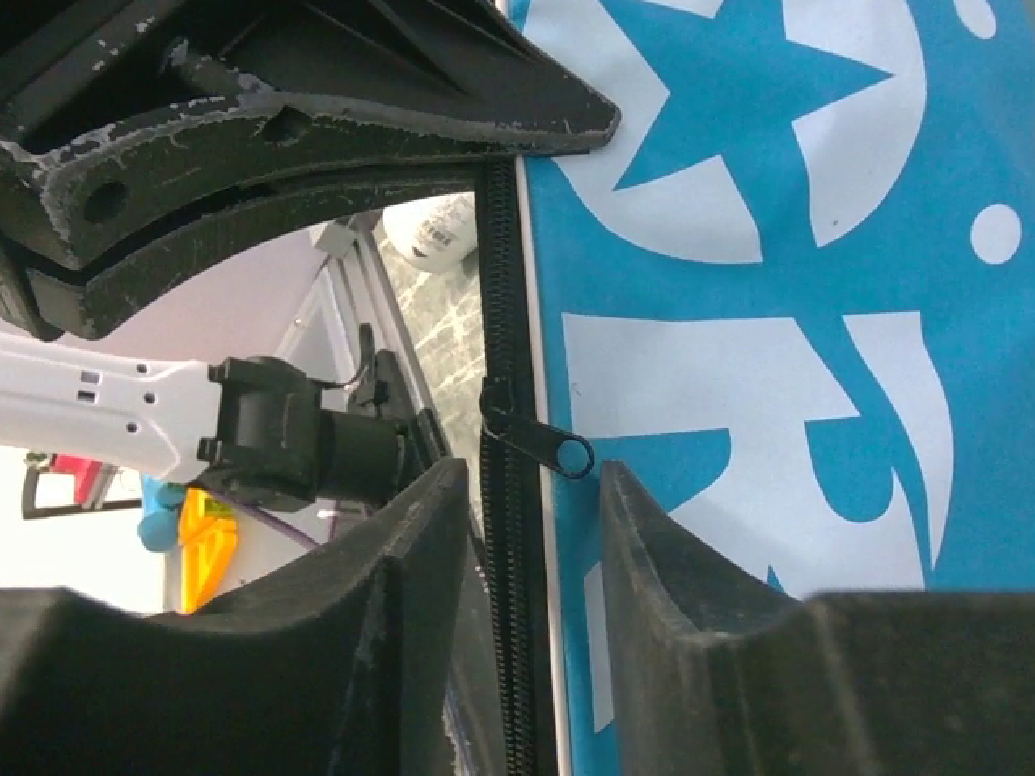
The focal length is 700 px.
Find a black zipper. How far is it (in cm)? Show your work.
Pixel: (523, 445)
Opposite edges: (480, 468), (590, 466)
Size in the image = sqrt((590 - 480)^2 + (468 - 466)^2) = 110 px
Real size: about 2.4 cm
Depth = focal length * real size / size in the image = 700 * 2.4 / 110 = 15.3 cm
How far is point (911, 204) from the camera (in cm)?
18.2
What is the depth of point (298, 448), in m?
0.435
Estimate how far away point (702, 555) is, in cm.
9.2
